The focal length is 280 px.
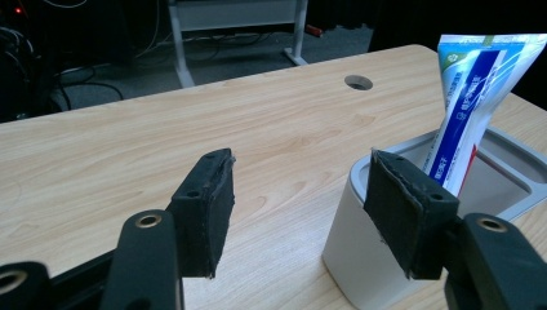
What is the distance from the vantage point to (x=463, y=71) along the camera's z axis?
0.607ft

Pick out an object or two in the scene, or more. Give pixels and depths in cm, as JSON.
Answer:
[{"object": "holder", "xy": [361, 252], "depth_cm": 19.0}, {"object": "tube", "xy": [471, 97], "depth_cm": 17.8}]

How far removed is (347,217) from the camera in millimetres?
192

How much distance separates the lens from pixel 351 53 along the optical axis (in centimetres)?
202.1

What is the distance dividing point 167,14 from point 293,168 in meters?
1.69

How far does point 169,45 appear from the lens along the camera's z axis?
183.9 cm

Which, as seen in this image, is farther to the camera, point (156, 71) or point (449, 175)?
point (156, 71)

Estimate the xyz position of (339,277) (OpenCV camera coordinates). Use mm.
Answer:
(55, 101, 232)

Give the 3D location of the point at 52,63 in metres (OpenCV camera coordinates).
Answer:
(-1.124, -0.463, 1.408)

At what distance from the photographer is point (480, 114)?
0.589 feet

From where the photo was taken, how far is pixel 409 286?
0.605 feet

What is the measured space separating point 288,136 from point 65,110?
4.657 ft

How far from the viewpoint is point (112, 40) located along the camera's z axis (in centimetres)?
131.2

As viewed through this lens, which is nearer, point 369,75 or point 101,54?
point 369,75

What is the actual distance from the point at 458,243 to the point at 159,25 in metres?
1.93

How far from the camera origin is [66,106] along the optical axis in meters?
1.36

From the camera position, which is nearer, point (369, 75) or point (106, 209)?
point (106, 209)

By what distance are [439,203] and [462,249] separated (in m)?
0.01
